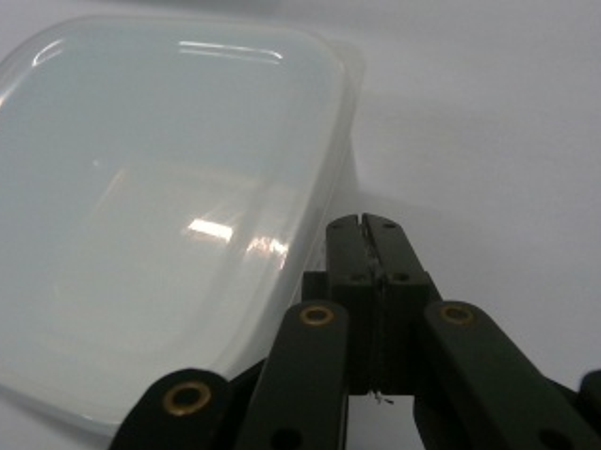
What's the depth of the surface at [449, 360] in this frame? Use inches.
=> 2.4 inches
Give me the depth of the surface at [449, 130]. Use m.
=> 0.167 meters
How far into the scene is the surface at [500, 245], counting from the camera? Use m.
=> 0.141 meters
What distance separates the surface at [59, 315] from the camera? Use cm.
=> 17.5 centimeters
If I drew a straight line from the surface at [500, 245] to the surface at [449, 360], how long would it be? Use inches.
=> 3.7 inches
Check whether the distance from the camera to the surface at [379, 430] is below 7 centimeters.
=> no
